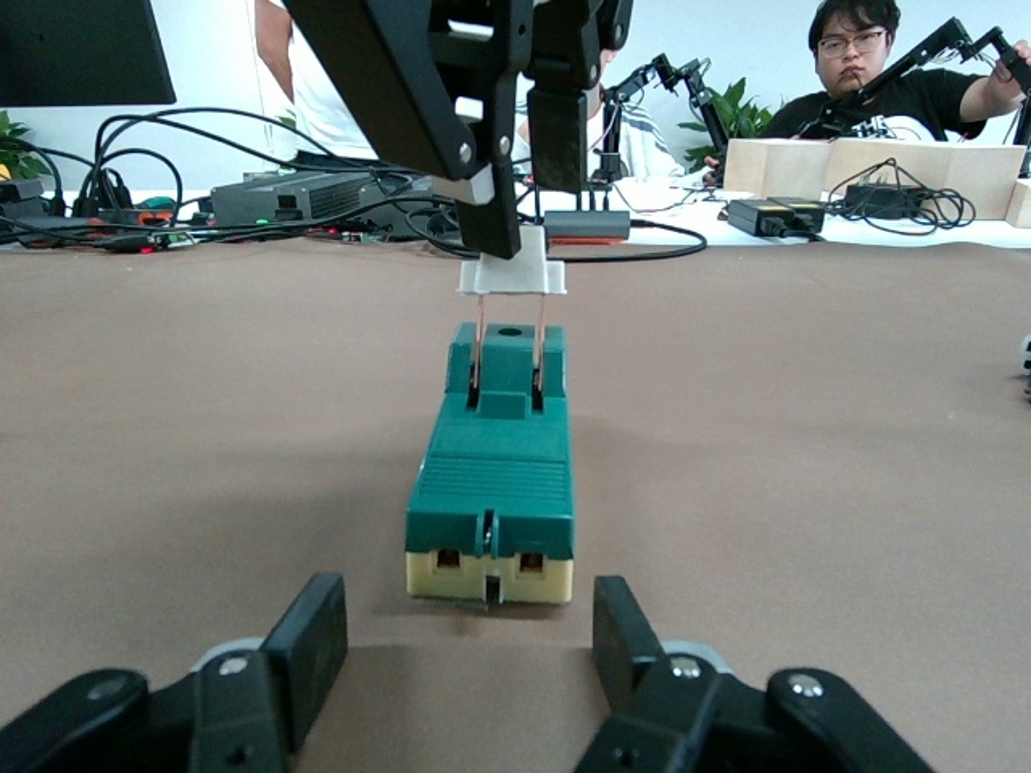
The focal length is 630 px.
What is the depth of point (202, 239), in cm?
67.5
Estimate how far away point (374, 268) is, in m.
0.56
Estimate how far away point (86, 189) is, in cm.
73.8
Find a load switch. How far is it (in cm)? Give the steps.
Pixel: (492, 485)
Edge pixels: (422, 462), (572, 462)
Span in the image = 572 - 422 = 150 px
Real span ~ 4.2 cm
Distance = focal length * real span / span in the image = 630 * 4.2 / 150 = 17.6 cm
